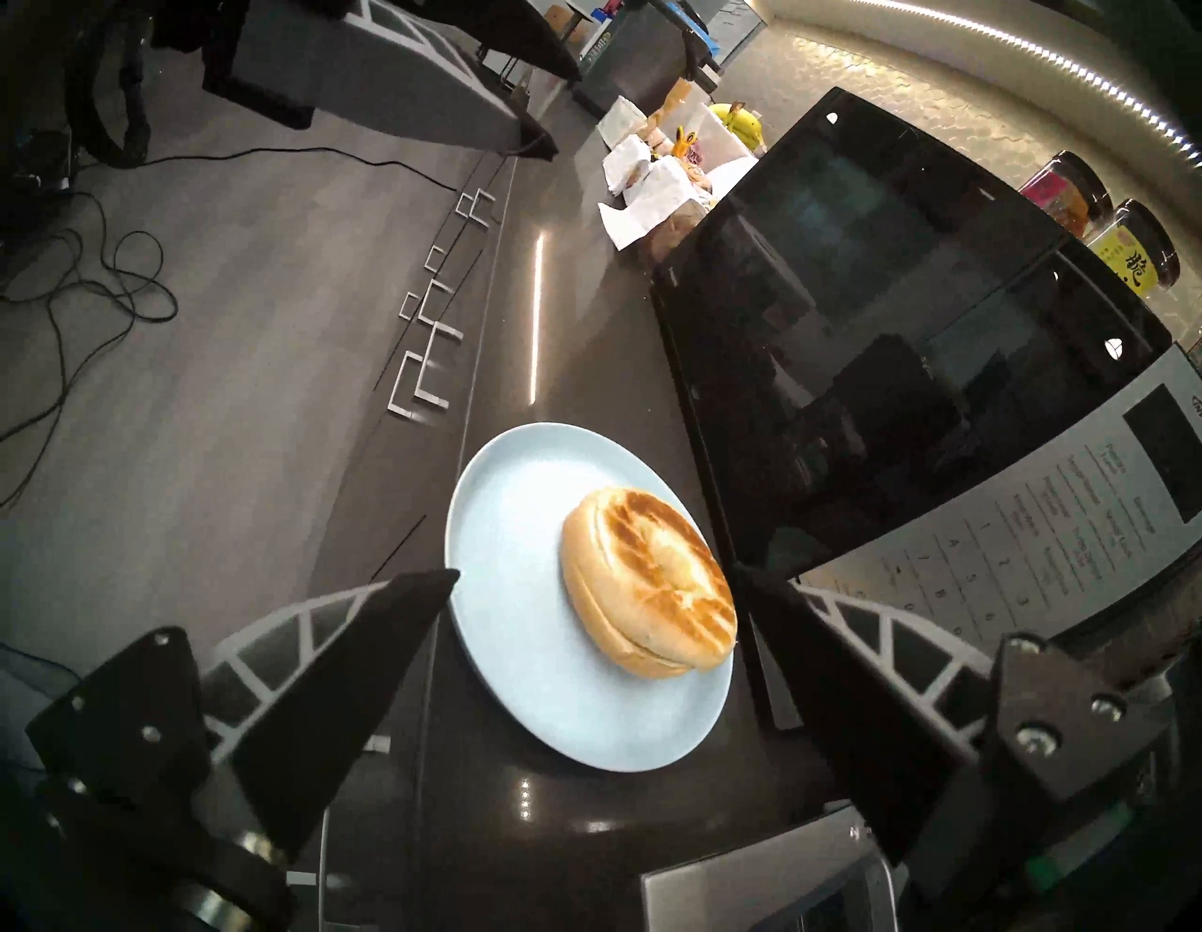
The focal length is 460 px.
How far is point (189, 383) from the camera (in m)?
0.962
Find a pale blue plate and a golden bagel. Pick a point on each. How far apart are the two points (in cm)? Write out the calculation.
Pale blue plate: pixel (521, 585), depth ≈ 21.4 cm
Golden bagel: pixel (651, 585), depth ≈ 21.1 cm
Offset across the image ≈ 6.1 cm
Depth offset = 21.4 - 21.1 = 0.3 cm
Distance = sqrt(offset across the image^2 + depth offset^2) = sqrt(6.1^2 + 0.3^2) = 6.1 cm
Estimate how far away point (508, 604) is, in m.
0.203
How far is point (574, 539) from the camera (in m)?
0.220
